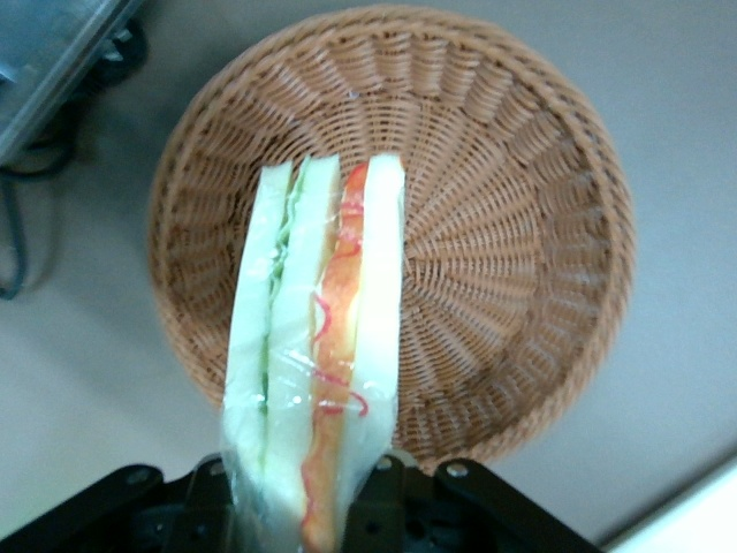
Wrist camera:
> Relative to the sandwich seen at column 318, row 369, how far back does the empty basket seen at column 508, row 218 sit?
Approximately 7.1 inches
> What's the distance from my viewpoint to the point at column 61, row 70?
Approximately 9.0 inches
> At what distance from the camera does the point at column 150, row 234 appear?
Approximately 10.7 inches
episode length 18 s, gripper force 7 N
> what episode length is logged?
The logged episode length is 18 s.
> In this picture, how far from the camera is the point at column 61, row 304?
Approximately 13.8 inches
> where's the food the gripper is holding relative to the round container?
The wrapped sandwich is held above the basket, over its left side.
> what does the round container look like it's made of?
woven wicker or rattan
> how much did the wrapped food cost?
Can't tell the price from the photo, no tag is visible.
